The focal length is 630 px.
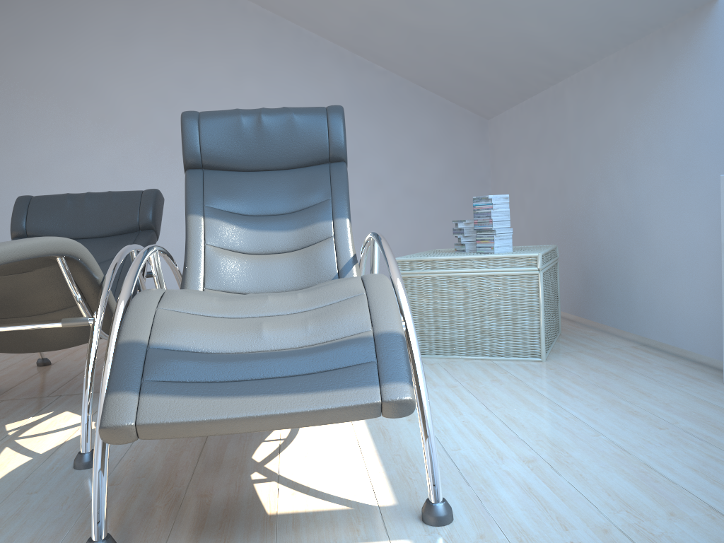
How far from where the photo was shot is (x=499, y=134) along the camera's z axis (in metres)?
5.08

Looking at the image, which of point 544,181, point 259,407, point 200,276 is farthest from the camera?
point 544,181

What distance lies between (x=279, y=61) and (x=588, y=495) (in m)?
4.39

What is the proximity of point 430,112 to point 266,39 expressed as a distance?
147 centimetres

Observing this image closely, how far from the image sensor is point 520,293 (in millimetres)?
2960

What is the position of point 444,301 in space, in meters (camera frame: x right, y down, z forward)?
(0.41, 0.15, 3.11)

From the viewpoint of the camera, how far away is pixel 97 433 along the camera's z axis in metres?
1.45

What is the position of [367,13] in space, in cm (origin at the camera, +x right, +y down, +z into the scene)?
(4, -173, 421)

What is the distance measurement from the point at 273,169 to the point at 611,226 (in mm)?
1872

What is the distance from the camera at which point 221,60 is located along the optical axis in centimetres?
505

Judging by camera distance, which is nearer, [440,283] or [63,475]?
[63,475]

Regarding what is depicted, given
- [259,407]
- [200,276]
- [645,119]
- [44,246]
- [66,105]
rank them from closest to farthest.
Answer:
1. [259,407]
2. [44,246]
3. [200,276]
4. [645,119]
5. [66,105]

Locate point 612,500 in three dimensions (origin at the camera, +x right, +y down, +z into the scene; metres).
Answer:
(0.60, 0.55, 1.51)

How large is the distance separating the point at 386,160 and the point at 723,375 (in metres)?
3.36

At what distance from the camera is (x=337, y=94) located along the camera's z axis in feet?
17.0

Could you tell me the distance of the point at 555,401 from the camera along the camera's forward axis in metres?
2.31

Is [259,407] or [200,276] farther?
[200,276]

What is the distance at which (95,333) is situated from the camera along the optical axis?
2.11 m

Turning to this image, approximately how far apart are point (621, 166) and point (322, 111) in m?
1.61

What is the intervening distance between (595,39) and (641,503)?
2509 millimetres

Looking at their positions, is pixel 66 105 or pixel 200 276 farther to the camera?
pixel 66 105

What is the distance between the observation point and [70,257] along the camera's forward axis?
2.05m

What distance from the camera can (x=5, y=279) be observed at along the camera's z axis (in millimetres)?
2125
